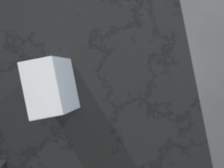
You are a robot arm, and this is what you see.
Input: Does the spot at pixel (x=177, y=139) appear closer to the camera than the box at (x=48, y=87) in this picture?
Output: No
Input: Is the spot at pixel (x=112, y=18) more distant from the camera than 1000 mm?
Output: No
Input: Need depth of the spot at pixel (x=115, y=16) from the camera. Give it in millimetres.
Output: 474
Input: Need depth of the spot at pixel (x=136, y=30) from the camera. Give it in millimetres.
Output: 471
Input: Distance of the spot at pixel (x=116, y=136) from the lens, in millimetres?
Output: 480
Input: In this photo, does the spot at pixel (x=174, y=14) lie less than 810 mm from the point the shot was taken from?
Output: Yes
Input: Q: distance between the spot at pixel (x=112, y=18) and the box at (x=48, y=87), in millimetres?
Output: 142
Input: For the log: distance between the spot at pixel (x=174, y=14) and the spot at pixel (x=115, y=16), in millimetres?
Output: 82
